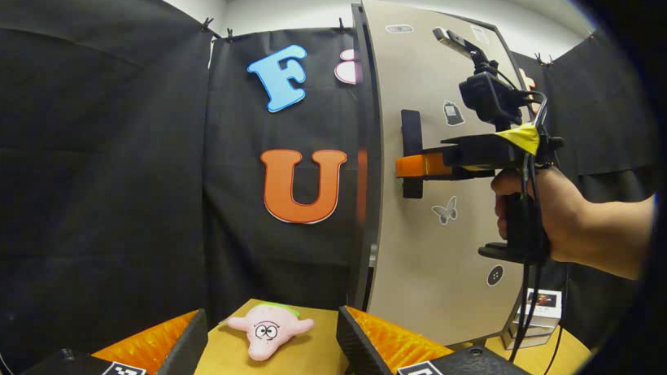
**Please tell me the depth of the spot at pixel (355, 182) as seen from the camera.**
Looks like 85.9cm.

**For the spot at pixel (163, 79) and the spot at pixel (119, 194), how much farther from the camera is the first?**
It's 13.7cm deeper.

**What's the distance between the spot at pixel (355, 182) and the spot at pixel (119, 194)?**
They're about 74.7cm apart.

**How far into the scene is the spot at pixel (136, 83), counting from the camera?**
The depth is 59.8cm.

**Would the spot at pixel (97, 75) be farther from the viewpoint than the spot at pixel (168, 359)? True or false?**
True.

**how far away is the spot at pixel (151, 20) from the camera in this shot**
About 59.2cm from the camera.

